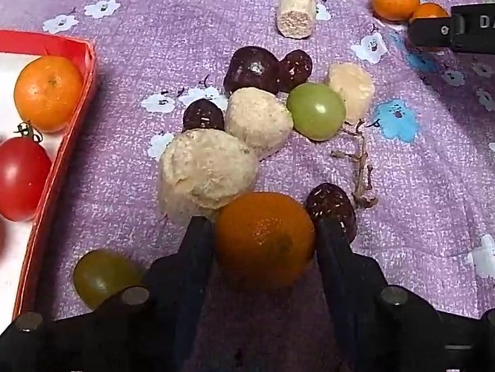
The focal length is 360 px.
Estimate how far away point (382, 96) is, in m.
0.198
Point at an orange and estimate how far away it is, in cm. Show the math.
Position in the image: (266, 238)
Endpoints: (264, 191), (264, 289)
Apparent span = 289 - 191 = 98 px
Real span ~ 3.2 cm
Depth = focal length * real span / apparent span = 360 * 3.2 / 98 = 11.8 cm
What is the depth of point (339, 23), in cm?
24.3
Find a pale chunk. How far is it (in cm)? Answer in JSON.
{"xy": [204, 170], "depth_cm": 12.9}
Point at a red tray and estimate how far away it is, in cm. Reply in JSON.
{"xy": [60, 159], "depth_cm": 12.1}
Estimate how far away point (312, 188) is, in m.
0.156
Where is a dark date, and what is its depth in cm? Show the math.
Position in the image: (331, 206)
Endpoints: (309, 192), (356, 223)
Apparent span = sqrt((356 - 309)**2 + (223 - 192)**2) = 56 px
Real span ~ 2.2 cm
Depth = focal length * real span / apparent span = 360 * 2.2 / 56 = 14.1 cm
